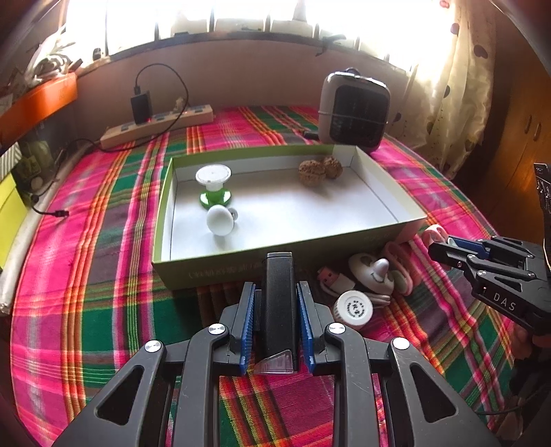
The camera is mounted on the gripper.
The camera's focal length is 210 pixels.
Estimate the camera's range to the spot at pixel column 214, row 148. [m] That's 0.295 meters.
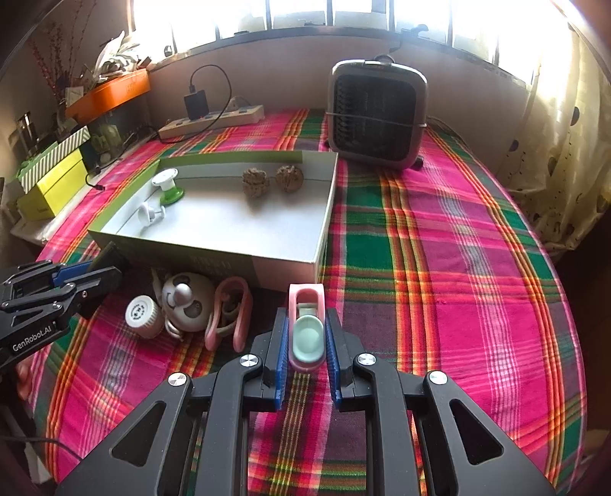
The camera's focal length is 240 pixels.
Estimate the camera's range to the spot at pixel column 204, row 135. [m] That's 0.409 meters.
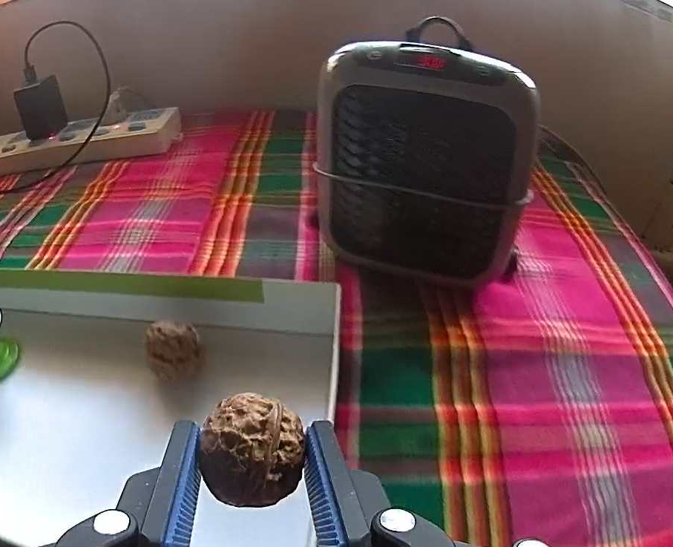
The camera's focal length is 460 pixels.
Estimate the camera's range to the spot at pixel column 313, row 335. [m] That's 0.234 meters.
